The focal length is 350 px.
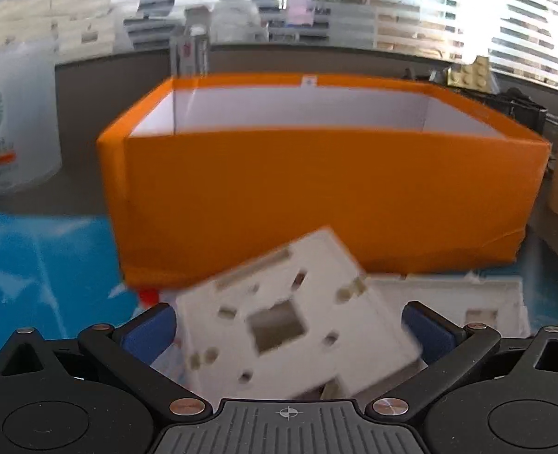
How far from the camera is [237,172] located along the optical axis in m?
0.167

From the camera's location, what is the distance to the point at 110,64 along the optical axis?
0.435 m

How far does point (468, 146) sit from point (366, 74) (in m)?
0.302

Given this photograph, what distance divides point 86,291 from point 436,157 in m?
0.232

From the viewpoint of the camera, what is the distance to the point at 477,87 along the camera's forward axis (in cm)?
39.7

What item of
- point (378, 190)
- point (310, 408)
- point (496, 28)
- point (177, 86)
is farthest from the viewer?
point (496, 28)

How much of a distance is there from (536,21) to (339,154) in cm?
48.3

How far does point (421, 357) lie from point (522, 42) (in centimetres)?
51.4

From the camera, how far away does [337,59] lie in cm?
41.8

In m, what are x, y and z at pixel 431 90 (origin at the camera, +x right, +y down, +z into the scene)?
(0.166, -0.149, 0.333)

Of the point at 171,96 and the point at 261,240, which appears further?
the point at 171,96

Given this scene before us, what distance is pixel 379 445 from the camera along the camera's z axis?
0.049 metres

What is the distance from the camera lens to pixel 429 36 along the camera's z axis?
1.279 ft

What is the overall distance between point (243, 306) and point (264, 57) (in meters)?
0.382

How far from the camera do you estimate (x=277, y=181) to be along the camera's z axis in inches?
6.71

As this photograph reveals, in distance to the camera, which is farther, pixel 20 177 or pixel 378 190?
pixel 20 177

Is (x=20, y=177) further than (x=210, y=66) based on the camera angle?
No

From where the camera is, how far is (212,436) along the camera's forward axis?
0.052 meters

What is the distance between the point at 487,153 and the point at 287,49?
33.2 centimetres

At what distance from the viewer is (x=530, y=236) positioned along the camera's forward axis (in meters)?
0.263

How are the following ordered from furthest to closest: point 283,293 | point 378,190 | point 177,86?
point 177,86, point 378,190, point 283,293

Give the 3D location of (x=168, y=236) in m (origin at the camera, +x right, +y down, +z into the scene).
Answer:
(-0.061, 0.005, 0.184)

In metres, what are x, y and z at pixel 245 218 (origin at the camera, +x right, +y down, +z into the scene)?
(-0.017, -0.004, 0.180)
